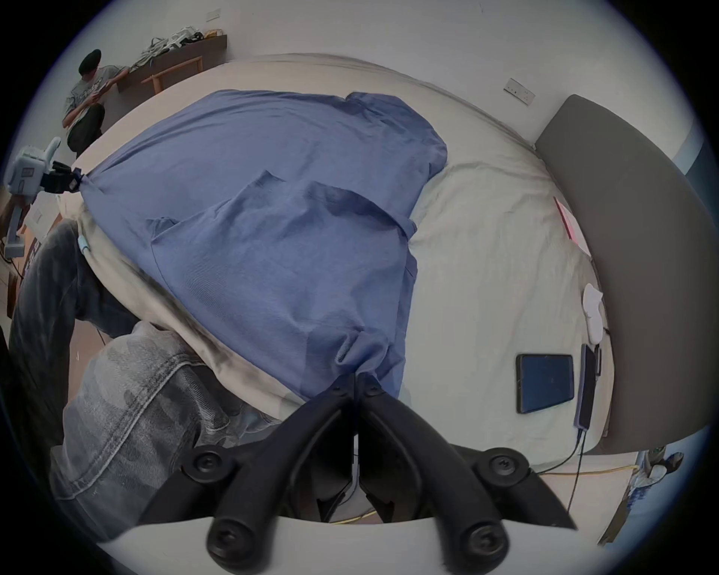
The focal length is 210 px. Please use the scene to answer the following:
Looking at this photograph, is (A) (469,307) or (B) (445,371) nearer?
(B) (445,371)

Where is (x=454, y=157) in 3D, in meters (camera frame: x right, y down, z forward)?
(0.188, -0.260, 0.344)

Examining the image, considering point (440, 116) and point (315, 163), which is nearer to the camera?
point (315, 163)

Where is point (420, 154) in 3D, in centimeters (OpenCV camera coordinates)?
(10.0, -21.9, 29.6)

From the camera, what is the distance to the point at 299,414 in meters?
0.07

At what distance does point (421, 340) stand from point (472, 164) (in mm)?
384

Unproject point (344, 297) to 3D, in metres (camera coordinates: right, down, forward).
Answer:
(-0.011, 0.007, 0.159)

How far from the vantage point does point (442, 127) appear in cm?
41.7

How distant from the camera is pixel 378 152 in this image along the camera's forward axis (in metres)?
0.28

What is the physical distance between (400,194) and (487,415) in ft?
0.91

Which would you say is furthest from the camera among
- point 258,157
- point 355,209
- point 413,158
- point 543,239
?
point 543,239

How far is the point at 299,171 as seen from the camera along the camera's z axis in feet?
0.78

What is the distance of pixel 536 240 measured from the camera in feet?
1.00

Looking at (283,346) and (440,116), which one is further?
(440,116)

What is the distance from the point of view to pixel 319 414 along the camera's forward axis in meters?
0.07

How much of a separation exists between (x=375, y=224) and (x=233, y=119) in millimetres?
381

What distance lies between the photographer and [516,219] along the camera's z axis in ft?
1.02

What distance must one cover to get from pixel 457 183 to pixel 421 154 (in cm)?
7.6

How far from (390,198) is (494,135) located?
0.73 m

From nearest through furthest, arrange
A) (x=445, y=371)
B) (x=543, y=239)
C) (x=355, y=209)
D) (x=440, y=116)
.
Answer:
(x=445, y=371), (x=355, y=209), (x=543, y=239), (x=440, y=116)

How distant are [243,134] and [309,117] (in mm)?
124

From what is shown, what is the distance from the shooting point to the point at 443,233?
24.4 cm

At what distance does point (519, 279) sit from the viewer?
248mm
